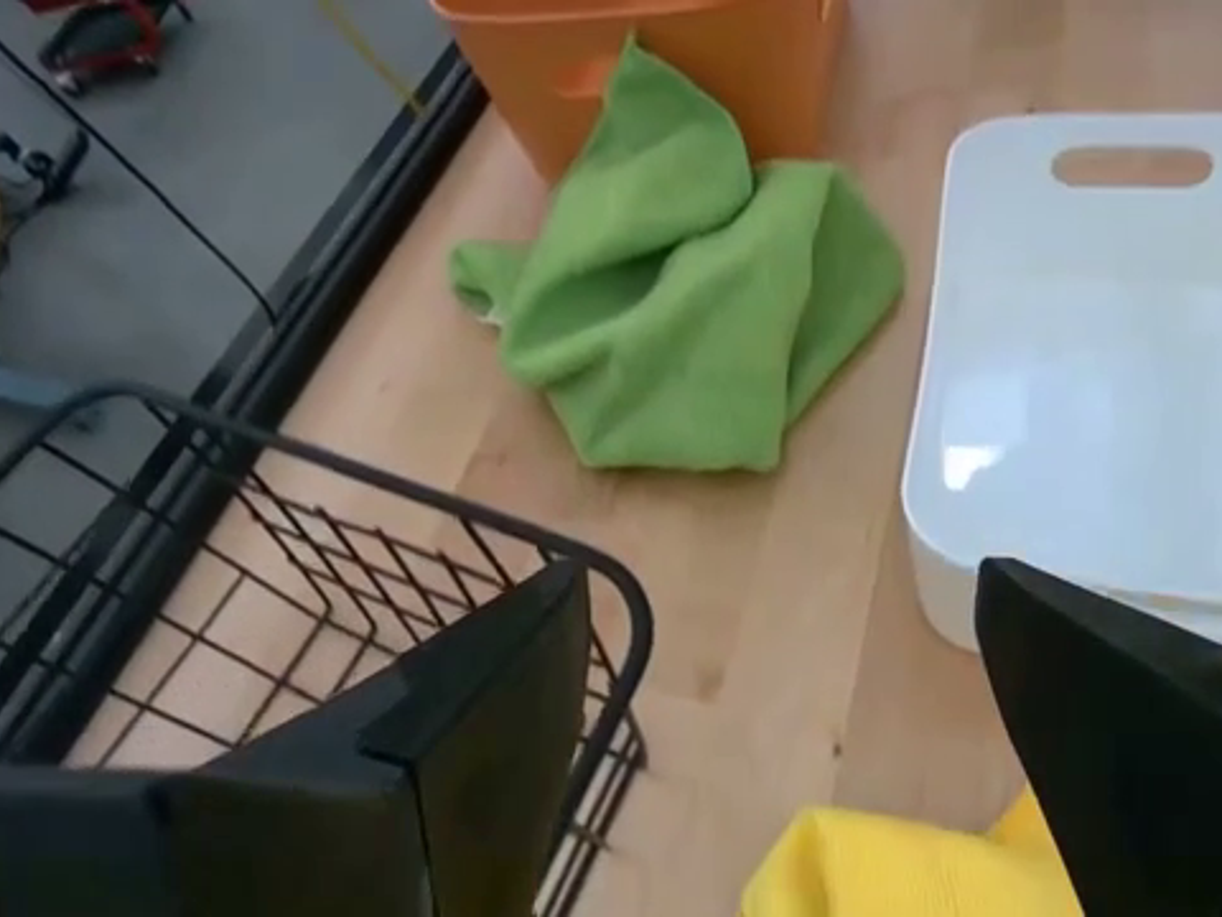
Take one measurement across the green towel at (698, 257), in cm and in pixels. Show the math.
Real size ~ 15.0 cm
Edges: (562, 421), (779, 161)
Size in pixels = sqrt((779 - 562)**2 + (421 - 161)**2) = 339 px
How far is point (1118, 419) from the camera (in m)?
0.33
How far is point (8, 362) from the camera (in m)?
2.11
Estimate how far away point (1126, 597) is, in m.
0.22
